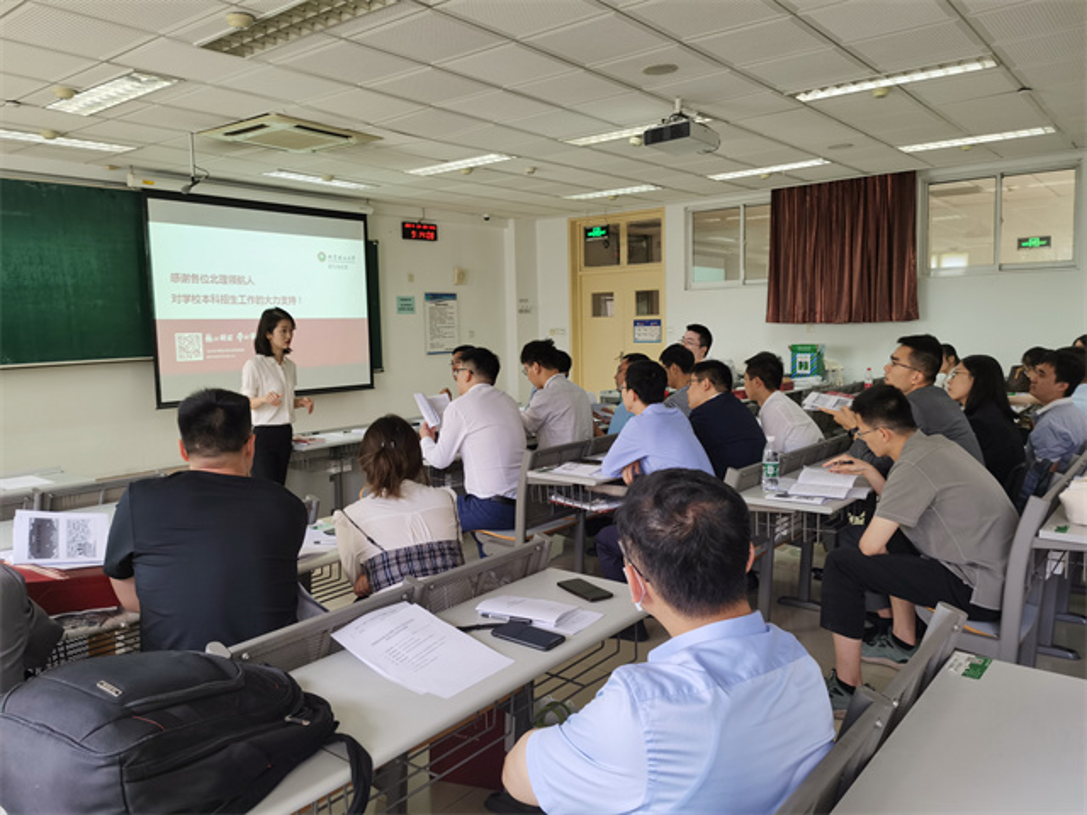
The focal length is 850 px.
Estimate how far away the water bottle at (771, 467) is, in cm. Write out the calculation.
Edge pixels: (770, 436), (770, 491)
Physical span ~ 22.5 cm
Apparent span = 491 - 436 = 55 px
Distance = focal length * physical span / apparent span = 850 * 22.5 / 55 = 347.7 cm
